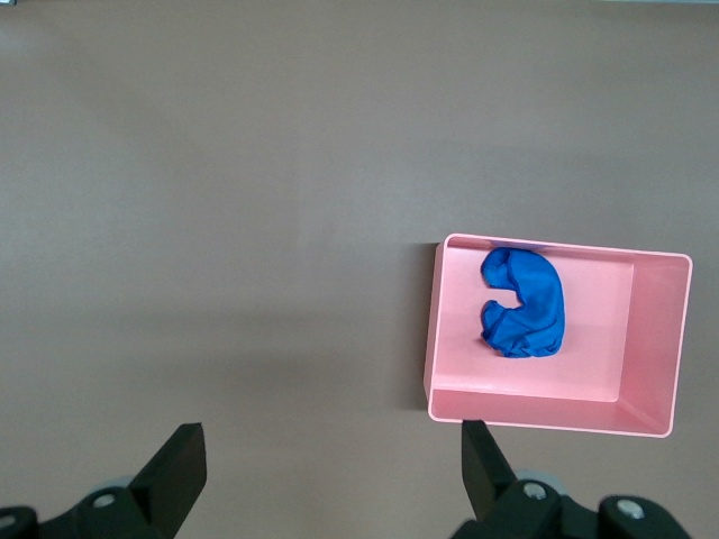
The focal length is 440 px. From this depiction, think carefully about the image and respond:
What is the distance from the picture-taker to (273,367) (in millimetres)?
651

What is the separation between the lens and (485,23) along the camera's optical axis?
24.62 inches

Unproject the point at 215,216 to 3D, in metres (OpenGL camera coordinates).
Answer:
(-0.216, 0.081, -0.637)

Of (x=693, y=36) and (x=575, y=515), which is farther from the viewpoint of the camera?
(x=693, y=36)

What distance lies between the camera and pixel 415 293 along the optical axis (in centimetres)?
64.8

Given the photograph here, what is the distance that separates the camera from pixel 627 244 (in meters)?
0.648

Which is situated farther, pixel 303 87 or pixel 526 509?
pixel 303 87

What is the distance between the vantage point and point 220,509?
0.663 m

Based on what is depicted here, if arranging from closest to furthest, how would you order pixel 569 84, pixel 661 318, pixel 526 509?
pixel 526 509
pixel 661 318
pixel 569 84

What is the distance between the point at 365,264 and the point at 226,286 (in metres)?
0.209

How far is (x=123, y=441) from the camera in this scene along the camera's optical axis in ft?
2.148

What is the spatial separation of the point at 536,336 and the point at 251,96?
53.0 centimetres

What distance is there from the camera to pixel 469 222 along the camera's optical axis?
643 mm

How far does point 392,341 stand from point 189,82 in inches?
18.97

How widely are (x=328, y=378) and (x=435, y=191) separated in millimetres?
321

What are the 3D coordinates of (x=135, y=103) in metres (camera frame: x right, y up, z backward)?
(-0.329, 0.243, -0.626)

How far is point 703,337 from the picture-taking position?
25.86 inches
